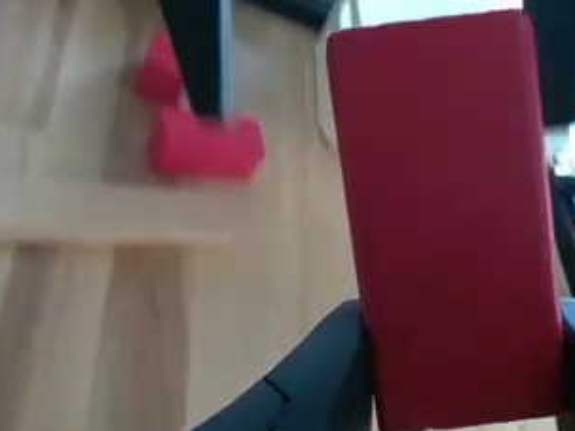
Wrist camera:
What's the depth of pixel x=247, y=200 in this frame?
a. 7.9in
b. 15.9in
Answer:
b.
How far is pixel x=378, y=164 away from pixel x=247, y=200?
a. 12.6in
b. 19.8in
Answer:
a.
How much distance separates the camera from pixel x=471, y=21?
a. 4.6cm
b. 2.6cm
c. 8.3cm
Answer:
c.
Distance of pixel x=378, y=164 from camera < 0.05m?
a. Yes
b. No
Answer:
b.
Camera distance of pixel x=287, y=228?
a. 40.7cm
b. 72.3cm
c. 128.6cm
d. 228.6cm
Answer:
a.
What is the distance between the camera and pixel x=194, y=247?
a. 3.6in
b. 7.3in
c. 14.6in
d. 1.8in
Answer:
c.
